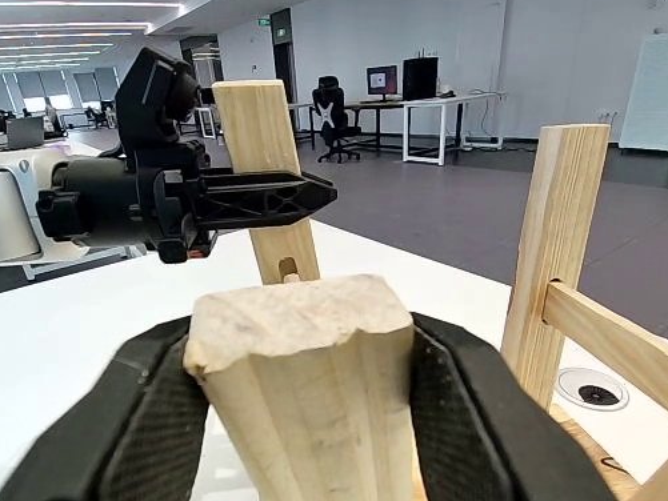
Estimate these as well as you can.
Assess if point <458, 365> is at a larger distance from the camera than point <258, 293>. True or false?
False.

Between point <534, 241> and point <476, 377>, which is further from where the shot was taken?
Point <534, 241>.

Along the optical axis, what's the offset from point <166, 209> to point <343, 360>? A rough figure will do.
Roughly -126 mm.

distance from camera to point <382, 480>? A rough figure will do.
Roughly 99 mm.

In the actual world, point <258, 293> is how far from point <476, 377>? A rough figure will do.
Roughly 51 mm.

